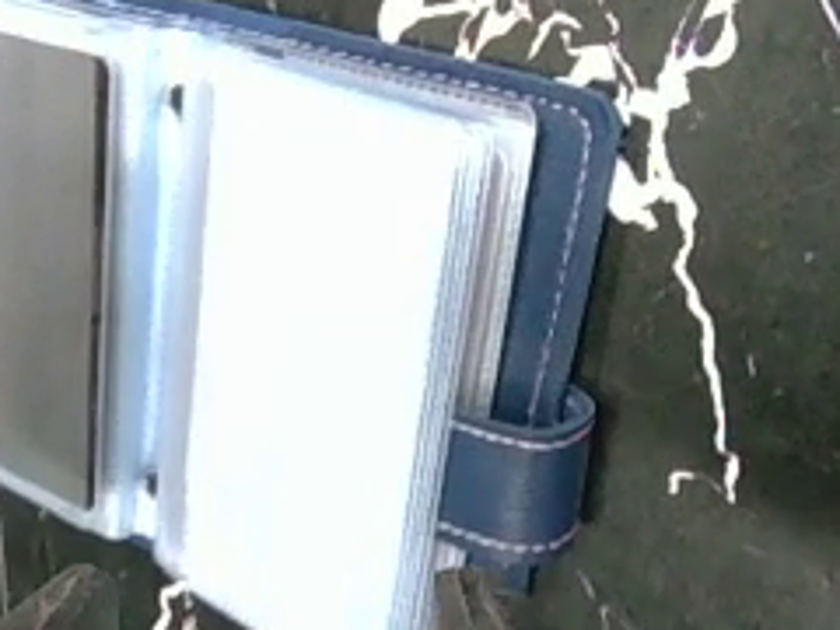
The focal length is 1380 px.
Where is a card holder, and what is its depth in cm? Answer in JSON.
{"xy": [285, 250], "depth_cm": 21.1}
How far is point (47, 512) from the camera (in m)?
0.289
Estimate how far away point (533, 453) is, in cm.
19.5
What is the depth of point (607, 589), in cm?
21.1
